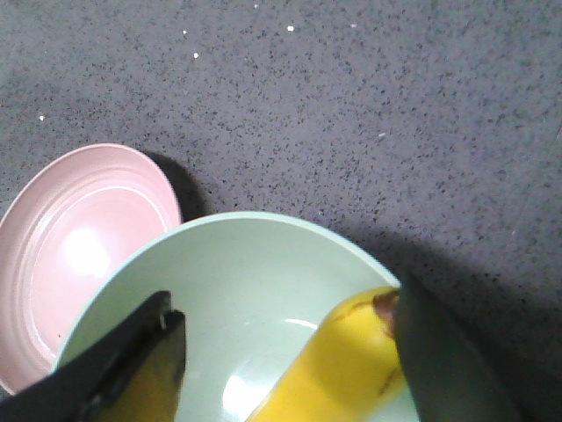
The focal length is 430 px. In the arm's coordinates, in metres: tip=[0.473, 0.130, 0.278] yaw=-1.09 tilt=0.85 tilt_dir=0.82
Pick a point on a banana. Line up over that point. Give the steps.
Banana: at (352, 361)
Where the gripper would land: (330, 337)
Error right in the picture: about 0.007 m
Error up in the picture: about -0.008 m
Picture right, in the arm's axes = (cos(yaw), sin(yaw)) = (cos(-1.09), sin(-1.09)) = (0.462, -0.887)
Picture up, in the arm's axes = (-sin(yaw), cos(yaw)) = (0.887, 0.462)
Move = error right * picture right + error up * picture up = 0.007 * (0.462, -0.887) + (-0.008) * (0.887, 0.462) = (-0.004, -0.010) m
New position = tip + move = (0.473, 0.130) + (-0.004, -0.010) = (0.469, 0.120) m
Distance to move = sqrt((-0.004)^2 + (-0.010)^2) = 0.011 m
Lined up to begin with (within 0.02 m)? 0.011 < 0.02, so yes
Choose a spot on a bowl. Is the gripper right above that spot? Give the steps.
Bowl: at (236, 264)
Where the gripper would land: (330, 337)
Error right in the picture: about -0.062 m
Error up in the picture: about 0.046 m
Picture right, in the arm's axes = (cos(yaw), sin(yaw)) = (cos(-1.09), sin(-1.09)) = (0.462, -0.887)
Picture up, in the arm's axes = (-sin(yaw), cos(yaw)) = (0.887, 0.462)
Move = error right * picture right + error up * picture up = -0.062 * (0.462, -0.887) + 0.046 * (0.887, 0.462) = (0.012, 0.076) m
New position = tip + move = (0.473, 0.130) + (0.012, 0.076) = (0.485, 0.206) m
Distance to move = sqrt(0.012^2 + 0.076^2) = 0.077 m
Lined up (within 0.02 m)? 0.077 >= 0.02, so no
